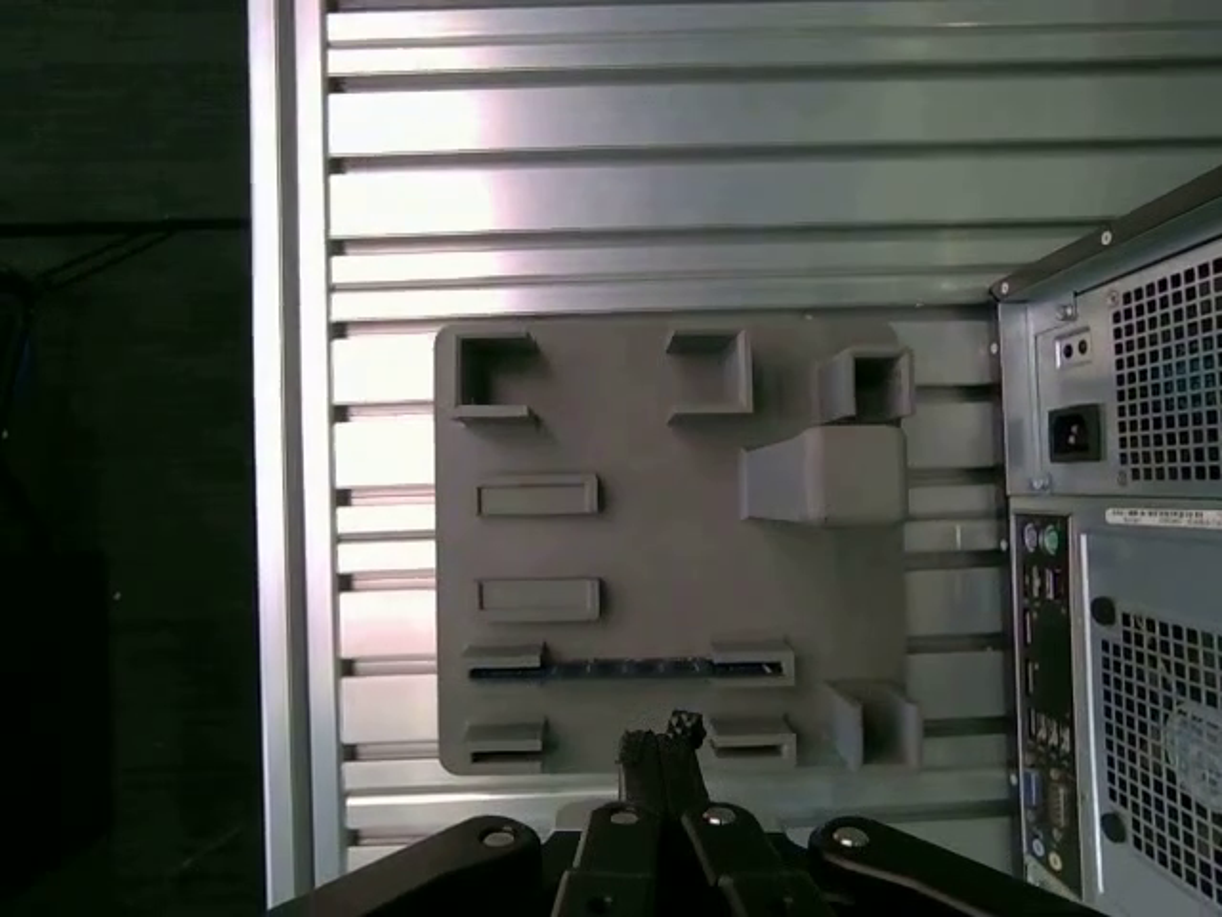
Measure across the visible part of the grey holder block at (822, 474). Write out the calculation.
True span: about 2.7 cm
Edges: (822, 428), (822, 524)
Span in the image = 524 - 428 = 96 px
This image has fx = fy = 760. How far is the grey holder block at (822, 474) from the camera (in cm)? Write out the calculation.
Distance from the camera = focal length * true span / span in the image = 760 * 2.7 / 96 = 21.4 cm
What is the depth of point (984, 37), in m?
0.368
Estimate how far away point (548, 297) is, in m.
0.361
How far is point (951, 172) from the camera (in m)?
0.366
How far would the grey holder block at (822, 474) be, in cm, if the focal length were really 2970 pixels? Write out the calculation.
Distance from the camera = focal length * true span / span in the image = 2970 * 2.7 / 96 = 83.5 cm
